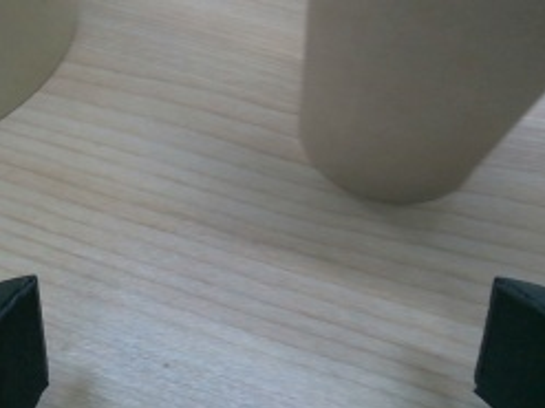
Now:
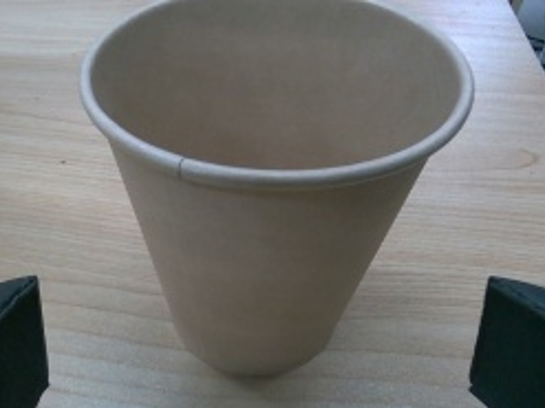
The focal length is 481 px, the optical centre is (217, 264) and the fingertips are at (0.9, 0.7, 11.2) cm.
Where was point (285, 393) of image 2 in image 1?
[413, 222]
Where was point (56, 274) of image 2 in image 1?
[180, 78]
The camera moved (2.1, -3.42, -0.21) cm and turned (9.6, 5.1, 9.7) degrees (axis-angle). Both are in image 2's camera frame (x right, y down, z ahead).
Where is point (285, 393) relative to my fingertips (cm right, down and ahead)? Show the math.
Match in image 1: (413, 222)
Lens distortion: small
Corrected for the turn = (413, 222) rotated by (-9.6, -5.1, -9.7) degrees = (361, 275)
Disparity in y = 275 - 393 = -118 px
Pixels from centre = 275 - 264 = 11 px
Depth = (focal length * move down - pixels from centre * move ahead) / disparity = (481 * (-3.42) - 11 * (-0.21)) / (-118) = (-1645.02 - (-2.31)) / (-118) = -1642.71 / (-118) = 13.9 cm
Right of the camera = (x - centre x) * depth / focal length = (285 - 217) * 13.9 / 481 = 2.0 cm
Down from the camera = (y - centre y) * depth / focal length = (393 - 264) * 13.9 / 481 = 3.7 cm
From the fingertips = (right, down, depth) - fingertips = (2.0, 3.7, 13.9) - (0.9, 0.7, 11.2) = (1.1, 3.0, 2.7) cm
Between the fingers? no
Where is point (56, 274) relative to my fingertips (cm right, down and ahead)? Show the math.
Match in image 1: (180, 78)
Lens distortion: small
Corrected for the turn = (180, 78) rotated by (-9.6, -5.1, -9.7) degrees = (116, 176)
Disparity in y = 176 - 274 = -98 px
Pixels from centre = 176 - 264 = -88 px
Depth = (focal length * move down - pixels from centre * move ahead) / disparity = (481 * (-3.42) - (-88) * (-0.21)) / (-98) = (-1645.02 - 18.48) / (-98) = -1663.5 / (-98) = 17.0 cm
Right of the camera = (x - centre x) * depth / focal length = (56 - 217) * 17.0 / 481 = -5.7 cm
Down from the camera = (y - centre y) * depth / focal length = (274 - 264) * 17.0 / 481 = 0.4 cm
From the fingertips = (right, down, depth) - fingertips = (-5.7, 0.4, 17.0) - (0.9, 0.7, 11.2) = (-6.6, -0.3, 5.8) cm
Between the fingers? no
